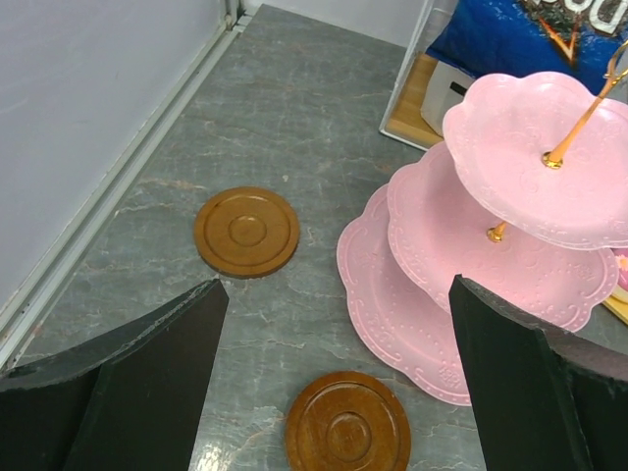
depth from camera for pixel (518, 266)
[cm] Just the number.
35.4
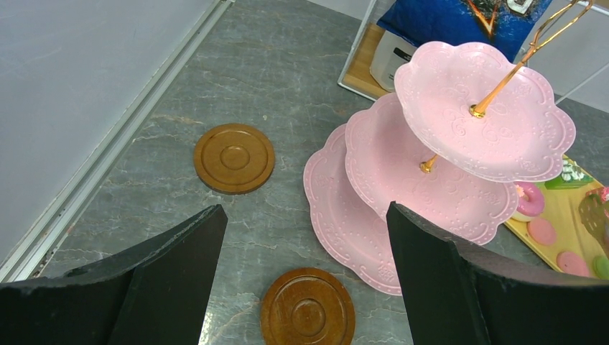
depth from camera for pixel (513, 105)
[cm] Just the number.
27.9
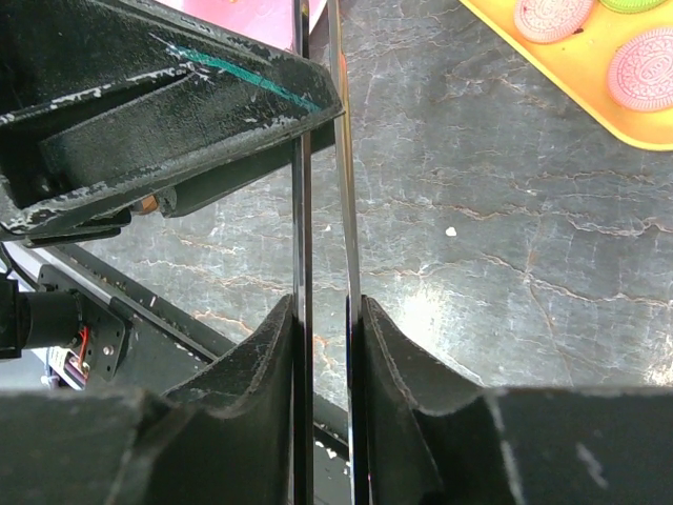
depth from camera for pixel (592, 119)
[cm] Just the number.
26.5
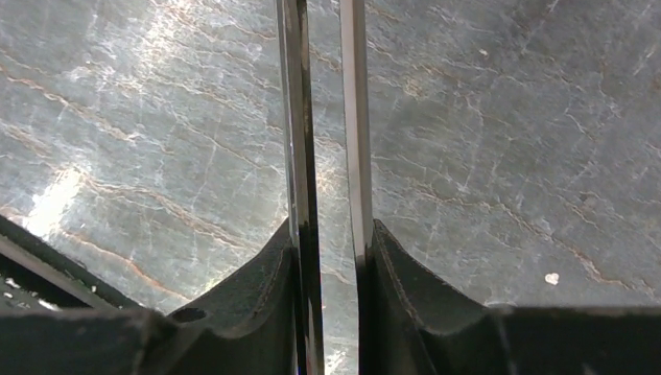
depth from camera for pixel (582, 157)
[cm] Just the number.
18.3
